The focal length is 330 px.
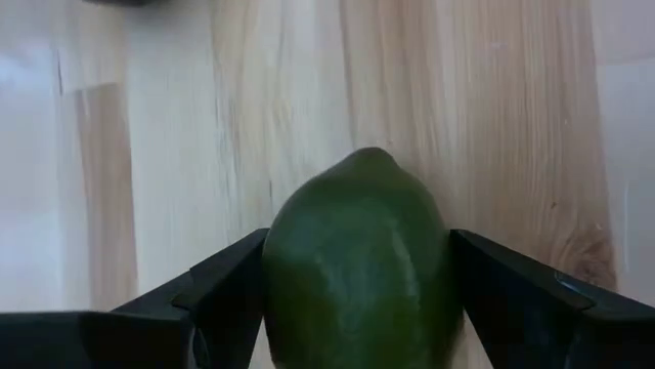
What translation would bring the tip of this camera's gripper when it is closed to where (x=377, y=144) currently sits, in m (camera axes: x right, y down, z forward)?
(0.006, -0.034, 0.005)

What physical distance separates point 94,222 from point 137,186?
1.16 inches

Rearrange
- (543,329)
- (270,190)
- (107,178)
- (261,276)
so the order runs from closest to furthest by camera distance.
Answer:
1. (543,329)
2. (261,276)
3. (270,190)
4. (107,178)

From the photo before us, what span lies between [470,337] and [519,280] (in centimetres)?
4.5

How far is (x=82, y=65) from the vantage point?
0.496 feet

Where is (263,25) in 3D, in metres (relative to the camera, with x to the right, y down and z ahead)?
(-0.026, -0.062, 0.127)

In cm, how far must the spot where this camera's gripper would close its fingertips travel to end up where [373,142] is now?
3.5

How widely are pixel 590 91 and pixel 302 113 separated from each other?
91 millimetres

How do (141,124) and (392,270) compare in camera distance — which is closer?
(392,270)

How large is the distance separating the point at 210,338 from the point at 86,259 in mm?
122

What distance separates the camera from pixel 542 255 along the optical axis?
101 mm

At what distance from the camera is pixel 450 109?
10.8 centimetres

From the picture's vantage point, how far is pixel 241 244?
9.2 cm

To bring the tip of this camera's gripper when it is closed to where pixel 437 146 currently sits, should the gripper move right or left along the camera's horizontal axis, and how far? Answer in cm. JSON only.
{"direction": "right", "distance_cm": 2.5}

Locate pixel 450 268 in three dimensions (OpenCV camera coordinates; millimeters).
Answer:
(33, 22, 91)

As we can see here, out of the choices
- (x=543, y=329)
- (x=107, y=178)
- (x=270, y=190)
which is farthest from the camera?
(x=107, y=178)

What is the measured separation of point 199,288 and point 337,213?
1.38 inches

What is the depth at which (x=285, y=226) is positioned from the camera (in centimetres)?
8.7

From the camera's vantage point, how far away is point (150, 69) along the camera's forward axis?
0.14 meters

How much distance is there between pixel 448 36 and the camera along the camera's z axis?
0.357 ft

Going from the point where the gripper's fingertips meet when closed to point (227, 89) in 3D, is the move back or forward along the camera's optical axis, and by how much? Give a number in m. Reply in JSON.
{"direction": "forward", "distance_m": 0.021}

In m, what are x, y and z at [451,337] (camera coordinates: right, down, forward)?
(0.032, 0.039, 0.086)

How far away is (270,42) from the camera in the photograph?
0.13 meters

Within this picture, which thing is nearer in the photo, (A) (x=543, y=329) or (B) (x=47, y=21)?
(A) (x=543, y=329)

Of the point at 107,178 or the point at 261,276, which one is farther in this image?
the point at 107,178

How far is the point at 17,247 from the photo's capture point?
16.1 centimetres

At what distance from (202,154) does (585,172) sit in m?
0.13
